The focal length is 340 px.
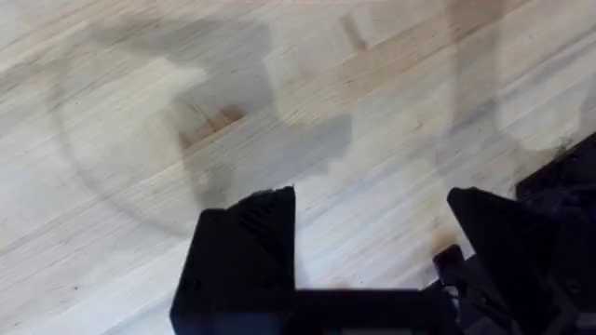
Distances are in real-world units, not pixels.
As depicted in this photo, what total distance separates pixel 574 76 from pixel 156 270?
2.085ft

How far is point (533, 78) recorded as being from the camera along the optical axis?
48.0 centimetres

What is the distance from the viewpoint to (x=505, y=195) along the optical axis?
1.707 feet

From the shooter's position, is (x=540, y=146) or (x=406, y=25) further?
(x=540, y=146)

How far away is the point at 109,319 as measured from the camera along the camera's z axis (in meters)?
0.388

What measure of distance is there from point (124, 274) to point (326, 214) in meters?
0.246

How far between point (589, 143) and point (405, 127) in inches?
13.24

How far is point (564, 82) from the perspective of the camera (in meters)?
0.499

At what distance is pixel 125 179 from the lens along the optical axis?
1.164 ft

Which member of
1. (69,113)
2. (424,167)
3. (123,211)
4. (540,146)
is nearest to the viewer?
(69,113)

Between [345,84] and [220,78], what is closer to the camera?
[220,78]

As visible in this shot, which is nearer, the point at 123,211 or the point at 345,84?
the point at 123,211

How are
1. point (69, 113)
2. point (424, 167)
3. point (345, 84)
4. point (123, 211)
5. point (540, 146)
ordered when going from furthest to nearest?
point (540, 146) > point (424, 167) > point (345, 84) > point (123, 211) > point (69, 113)

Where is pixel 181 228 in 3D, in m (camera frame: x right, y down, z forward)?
(-0.130, 0.065, 0.386)

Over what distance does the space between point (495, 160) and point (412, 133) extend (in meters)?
0.154

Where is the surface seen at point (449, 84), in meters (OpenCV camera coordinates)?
(0.201, -0.113, 0.443)

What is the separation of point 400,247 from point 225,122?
11.89 inches

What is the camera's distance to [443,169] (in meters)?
0.473

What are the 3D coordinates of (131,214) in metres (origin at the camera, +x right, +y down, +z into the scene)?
(-0.177, 0.047, 0.367)

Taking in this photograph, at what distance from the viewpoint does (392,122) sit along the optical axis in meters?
0.432

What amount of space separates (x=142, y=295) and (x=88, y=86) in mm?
237

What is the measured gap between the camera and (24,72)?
1.014 ft

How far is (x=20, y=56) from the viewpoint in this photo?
306 mm
